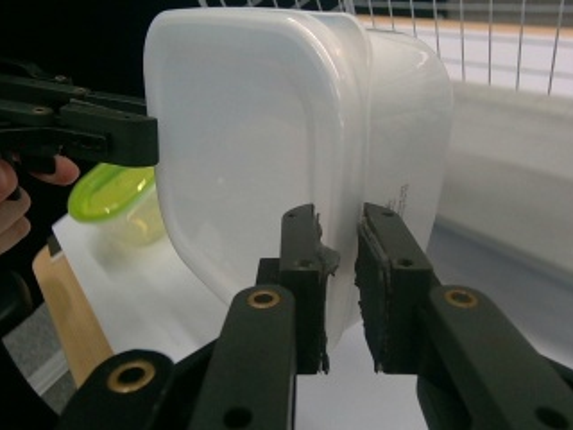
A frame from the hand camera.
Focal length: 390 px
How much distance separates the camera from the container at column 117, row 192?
399 millimetres

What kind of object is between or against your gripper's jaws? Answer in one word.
Container

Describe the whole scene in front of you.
Two dark jaws reach up from the bottom of the view toward a whitish plastic tub with rounded corners, and another dark gripper touches it from the left, with a person's fingers visible at the left edge. Behind it are a clear tub with a green lid on a white surface with a wood-coloured edge, and a white wire rack at the top.

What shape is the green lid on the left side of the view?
The green lid is round, with a curved rim.

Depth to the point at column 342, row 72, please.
97 millimetres

